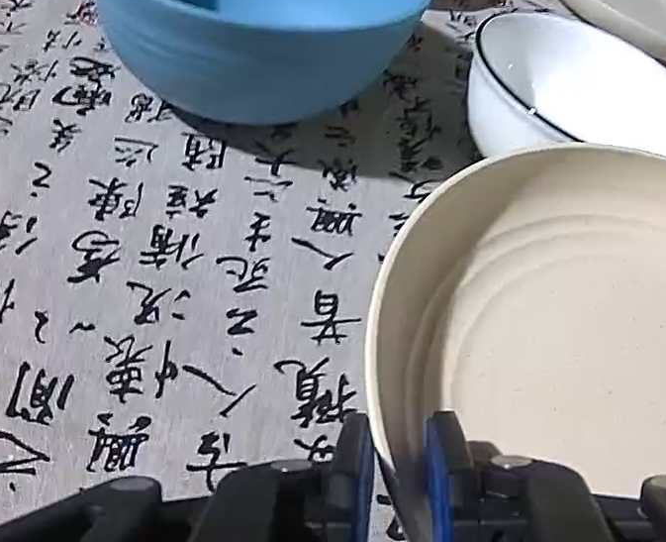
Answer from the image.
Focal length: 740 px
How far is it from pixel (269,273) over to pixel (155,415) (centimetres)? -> 7.2 centimetres or so.
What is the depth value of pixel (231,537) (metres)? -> Around 0.080 metres.
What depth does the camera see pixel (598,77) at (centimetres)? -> 34.4 centimetres.
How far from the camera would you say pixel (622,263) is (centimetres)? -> Close to 22.7 centimetres.
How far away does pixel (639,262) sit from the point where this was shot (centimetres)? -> It's 23.0 centimetres away.
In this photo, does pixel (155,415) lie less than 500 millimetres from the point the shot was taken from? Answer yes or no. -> Yes
